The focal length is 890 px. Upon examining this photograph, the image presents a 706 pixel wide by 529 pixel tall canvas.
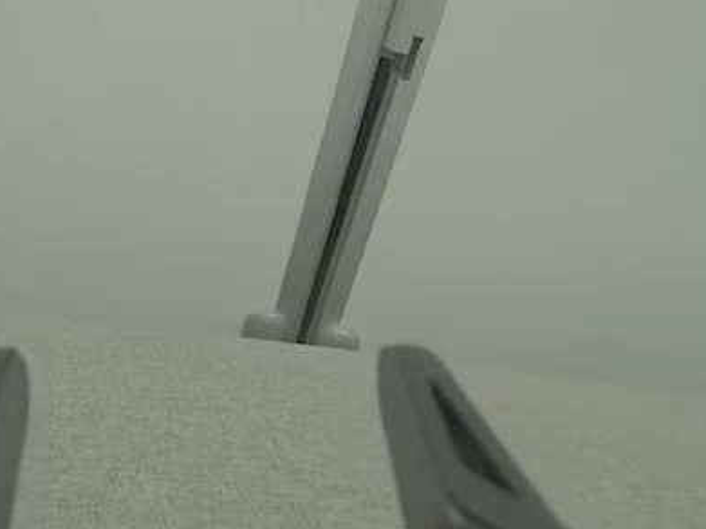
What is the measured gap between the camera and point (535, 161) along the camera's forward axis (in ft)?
2.673

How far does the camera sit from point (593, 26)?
0.773m

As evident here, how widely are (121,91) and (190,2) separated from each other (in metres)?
0.088

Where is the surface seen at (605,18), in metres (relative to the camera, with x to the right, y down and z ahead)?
(0.204, -0.201, 0.774)

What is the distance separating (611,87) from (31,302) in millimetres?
535

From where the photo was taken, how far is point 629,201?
857mm

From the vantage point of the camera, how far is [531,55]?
2.531 feet

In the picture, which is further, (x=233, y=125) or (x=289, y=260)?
(x=289, y=260)

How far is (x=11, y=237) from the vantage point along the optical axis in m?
0.731

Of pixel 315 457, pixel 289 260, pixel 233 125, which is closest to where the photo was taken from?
pixel 315 457

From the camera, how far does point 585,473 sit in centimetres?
43.8

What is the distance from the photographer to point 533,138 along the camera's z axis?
805 mm

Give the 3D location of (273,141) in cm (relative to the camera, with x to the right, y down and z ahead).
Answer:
(-6.8, -10.4, 75.9)

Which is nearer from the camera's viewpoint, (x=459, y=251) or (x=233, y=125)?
(x=233, y=125)

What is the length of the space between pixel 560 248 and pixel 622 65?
0.170 metres

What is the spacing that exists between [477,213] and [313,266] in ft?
0.505

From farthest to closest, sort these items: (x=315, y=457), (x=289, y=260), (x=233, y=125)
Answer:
1. (x=289, y=260)
2. (x=233, y=125)
3. (x=315, y=457)

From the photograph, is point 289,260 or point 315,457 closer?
point 315,457

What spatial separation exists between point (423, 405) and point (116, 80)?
0.657 m

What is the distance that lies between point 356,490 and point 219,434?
2.51 inches

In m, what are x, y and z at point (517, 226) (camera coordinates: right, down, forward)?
(0.146, -0.033, 0.839)

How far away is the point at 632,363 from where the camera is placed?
94.0 cm

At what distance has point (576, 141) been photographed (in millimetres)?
817
